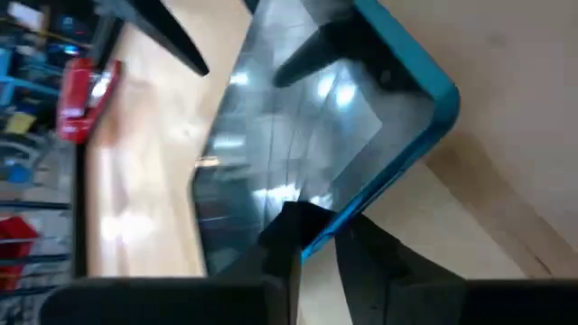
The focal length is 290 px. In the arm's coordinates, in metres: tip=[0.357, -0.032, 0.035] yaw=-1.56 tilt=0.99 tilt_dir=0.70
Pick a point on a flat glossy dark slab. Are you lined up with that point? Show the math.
Flat glossy dark slab: at (299, 126)
Where the gripper would land if it went straight down: (384, 230)
Error right in the image: about -0.003 m
Error up in the image: about 0.035 m
Image right, in the arm's axes = (cos(yaw), sin(yaw)) = (cos(-1.56), sin(-1.56)) = (0.011, -1.000)
Image up, in the arm's axes = (-sin(yaw), cos(yaw)) = (1.000, 0.011)
Move = error right * image right + error up * image up = -0.003 * (0.011, -1.000) + 0.035 * (1.000, 0.011) = (0.035, 0.003) m
New position = tip + move = (0.357, -0.032) + (0.035, 0.003) = (0.392, -0.029) m
Distance to move = sqrt(0.035^2 + 0.003^2) = 0.035 m
Lined up (within 0.02 m)? 0.035 >= 0.02, so no
